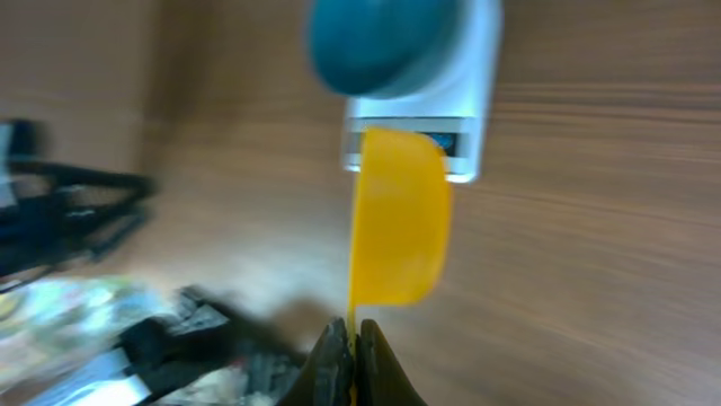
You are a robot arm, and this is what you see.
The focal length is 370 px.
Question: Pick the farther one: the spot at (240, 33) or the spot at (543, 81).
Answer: For the spot at (240, 33) versus the spot at (543, 81), the deeper object is the spot at (240, 33).

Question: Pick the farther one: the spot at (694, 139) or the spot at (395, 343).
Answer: For the spot at (694, 139) versus the spot at (395, 343), the deeper object is the spot at (395, 343).

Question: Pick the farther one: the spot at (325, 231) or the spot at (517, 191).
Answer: For the spot at (325, 231) versus the spot at (517, 191), the deeper object is the spot at (325, 231).

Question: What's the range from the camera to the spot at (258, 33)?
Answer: In camera coordinates, the spot at (258, 33) has a depth of 0.615 metres.

